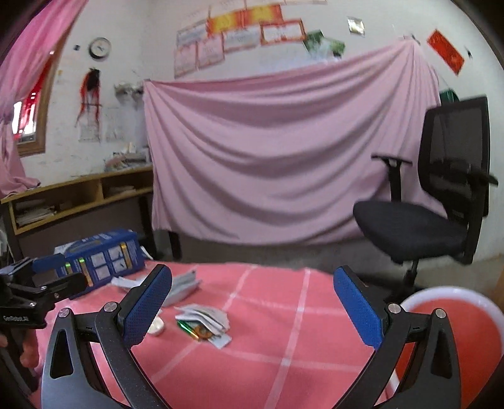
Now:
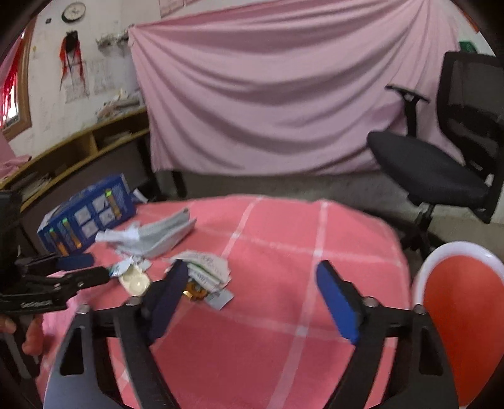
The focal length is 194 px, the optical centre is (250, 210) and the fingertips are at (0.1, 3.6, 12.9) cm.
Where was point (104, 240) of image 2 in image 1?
[116, 285]
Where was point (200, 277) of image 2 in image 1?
[206, 322]
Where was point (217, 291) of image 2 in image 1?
[219, 334]
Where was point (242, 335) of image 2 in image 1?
[239, 365]
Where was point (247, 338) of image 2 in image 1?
[242, 367]
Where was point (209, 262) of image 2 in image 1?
[212, 312]
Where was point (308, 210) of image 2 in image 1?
[295, 276]
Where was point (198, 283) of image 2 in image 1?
[204, 326]
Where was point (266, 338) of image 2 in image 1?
[257, 367]
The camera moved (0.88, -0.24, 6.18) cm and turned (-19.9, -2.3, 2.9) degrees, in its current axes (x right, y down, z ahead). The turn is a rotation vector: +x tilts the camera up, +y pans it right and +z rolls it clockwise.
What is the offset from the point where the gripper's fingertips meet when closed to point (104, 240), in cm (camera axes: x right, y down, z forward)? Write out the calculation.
Same point in image 1: (116, 285)
Lens distortion: too large to triangulate
Estimated depth ≈ 20.0 cm
Right of the camera ≈ -19.1 cm
Down from the camera ≈ 4.0 cm
From the fingertips = (right, down, depth) - fingertips = (-19.1, 4.0, 20.0) - (0.1, 3.6, 12.9) = (-19.2, 0.4, 7.1) cm
If I closed now, would that point be between the fingertips? no
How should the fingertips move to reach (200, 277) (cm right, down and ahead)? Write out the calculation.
Same point in image 1: (206, 322)
Lens distortion: too large to triangulate
Estimated depth ≈ 16.5 cm
Right of the camera ≈ -4.5 cm
Down from the camera ≈ 6.1 cm
From the fingertips = (right, down, depth) - fingertips = (-4.5, 6.1, 16.5) - (0.1, 3.6, 12.9) = (-4.6, 2.5, 3.6) cm
If I closed now, would that point be between the fingertips? no
